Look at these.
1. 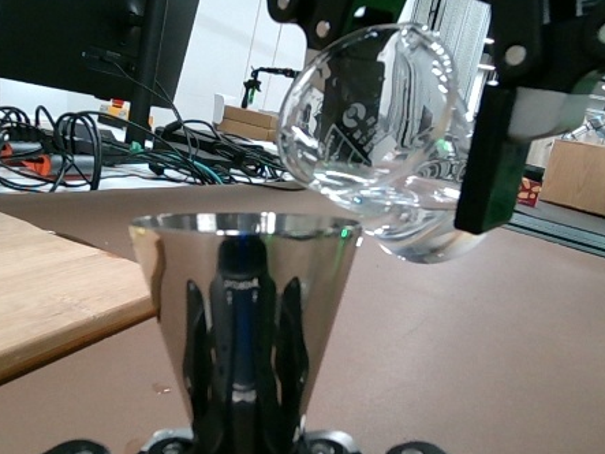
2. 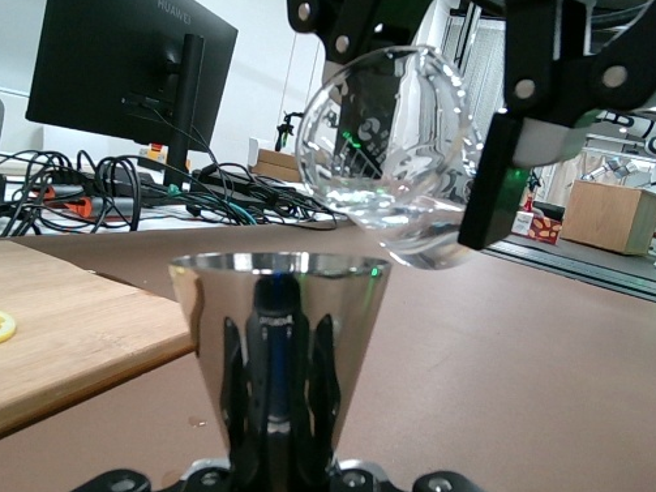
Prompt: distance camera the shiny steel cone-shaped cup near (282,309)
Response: Approximately 86 mm.

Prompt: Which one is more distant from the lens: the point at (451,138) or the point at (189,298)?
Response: the point at (451,138)

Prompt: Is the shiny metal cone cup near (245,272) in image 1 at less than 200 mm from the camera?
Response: Yes.

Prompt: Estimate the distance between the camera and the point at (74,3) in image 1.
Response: 902 mm.

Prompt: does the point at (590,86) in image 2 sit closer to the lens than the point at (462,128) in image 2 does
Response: Yes.

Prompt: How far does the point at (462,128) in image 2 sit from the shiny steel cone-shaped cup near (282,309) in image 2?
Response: That's roughly 133 mm.

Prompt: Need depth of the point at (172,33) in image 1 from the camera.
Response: It's roughly 1215 mm from the lens.

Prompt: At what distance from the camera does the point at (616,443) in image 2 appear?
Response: Looks like 370 mm.

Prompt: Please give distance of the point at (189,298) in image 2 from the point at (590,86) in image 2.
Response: Estimated: 132 mm.

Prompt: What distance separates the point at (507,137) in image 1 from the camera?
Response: Roughly 166 mm.

